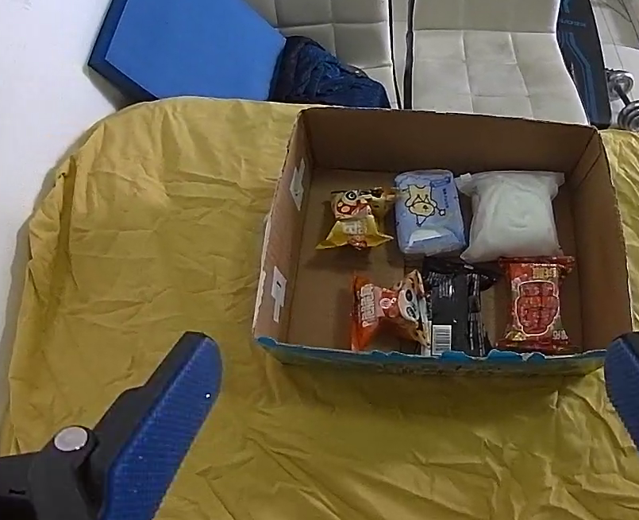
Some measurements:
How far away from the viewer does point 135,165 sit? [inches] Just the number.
24.3
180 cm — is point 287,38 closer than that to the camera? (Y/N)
Y
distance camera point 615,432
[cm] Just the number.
43.0
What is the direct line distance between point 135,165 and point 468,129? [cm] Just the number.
43.5
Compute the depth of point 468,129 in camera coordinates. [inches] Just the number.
19.6
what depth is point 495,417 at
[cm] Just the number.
46.3
